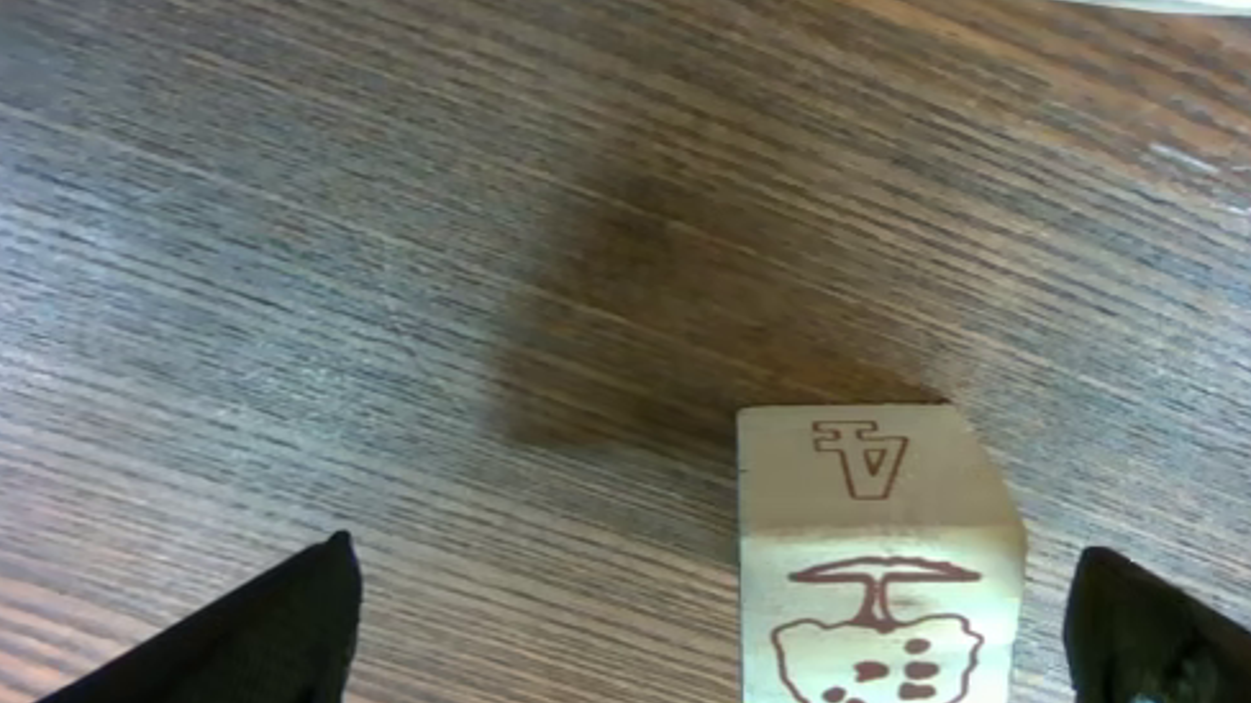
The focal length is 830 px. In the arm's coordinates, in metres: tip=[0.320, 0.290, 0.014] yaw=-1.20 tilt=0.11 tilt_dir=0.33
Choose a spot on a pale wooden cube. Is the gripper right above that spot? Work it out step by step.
Pale wooden cube: pixel (883, 545)
Spot straight below the gripper: (711, 472)
Offset right in the picture ≈ 0.018 m
Offset up in the picture ≈ 0.010 m, after correcting for the viewing angle (in raw pixels, the point is below the landing spot)
Picture right, in the arm's axes = (cos(yaw), sin(yaw)) = (cos(-1.20), sin(-1.20)) = (0.362, -0.932)
Picture up, in the arm's axes = (-sin(yaw), cos(yaw)) = (0.932, 0.362)
Move = offset right × picture right + offset up × picture up = 0.018 × (0.362, -0.932) + 0.010 × (0.932, 0.362) = (0.016, -0.013) m
Target = tip + move = (0.320, 0.290) + (0.016, -0.013) = (0.336, 0.277) m
Length of the move = √(0.016² + (-0.013)²) = 0.021 m
Lined up (within 0.02 m)? 0.021 ≥ 0.02, so no
